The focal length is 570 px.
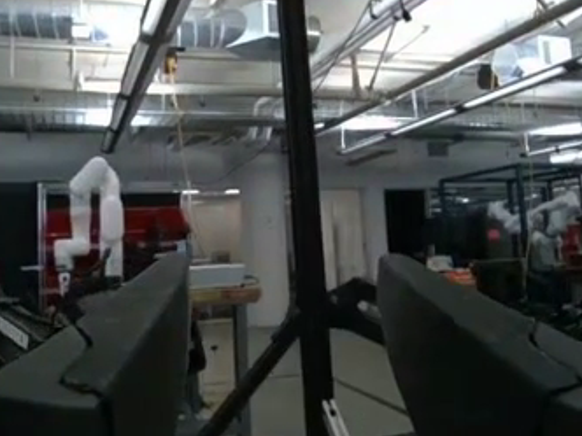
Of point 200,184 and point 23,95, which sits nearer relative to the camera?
point 23,95

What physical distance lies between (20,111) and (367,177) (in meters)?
3.229

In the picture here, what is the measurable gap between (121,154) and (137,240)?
62.44 inches

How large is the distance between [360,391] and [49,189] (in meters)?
2.657

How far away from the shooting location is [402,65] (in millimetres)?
4737

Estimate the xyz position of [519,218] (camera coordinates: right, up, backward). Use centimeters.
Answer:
(209.5, 1.1, -548.1)

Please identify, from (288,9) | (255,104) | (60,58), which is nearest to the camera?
(288,9)

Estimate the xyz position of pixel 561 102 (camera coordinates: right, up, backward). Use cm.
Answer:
(258.9, 112.5, -567.0)

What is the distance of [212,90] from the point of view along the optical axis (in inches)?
177.34

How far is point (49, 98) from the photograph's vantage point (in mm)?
4373

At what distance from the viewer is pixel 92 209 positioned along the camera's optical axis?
2416mm

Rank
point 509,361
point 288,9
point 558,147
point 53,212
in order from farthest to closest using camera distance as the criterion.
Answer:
1. point 558,147
2. point 53,212
3. point 288,9
4. point 509,361

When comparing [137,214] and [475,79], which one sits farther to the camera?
[475,79]

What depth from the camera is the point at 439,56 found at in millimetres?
4667

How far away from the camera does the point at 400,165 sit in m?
5.732

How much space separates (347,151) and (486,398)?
566.9 centimetres

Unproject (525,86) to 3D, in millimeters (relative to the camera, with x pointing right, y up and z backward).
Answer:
(1981, 1131, -4991)

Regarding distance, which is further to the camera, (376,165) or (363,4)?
(376,165)

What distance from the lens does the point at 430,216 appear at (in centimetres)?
560.5

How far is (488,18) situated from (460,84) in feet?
4.065

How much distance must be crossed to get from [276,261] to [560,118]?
308.9 centimetres

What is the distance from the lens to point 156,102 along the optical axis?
15.397 feet

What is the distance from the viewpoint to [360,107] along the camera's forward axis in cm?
512.3
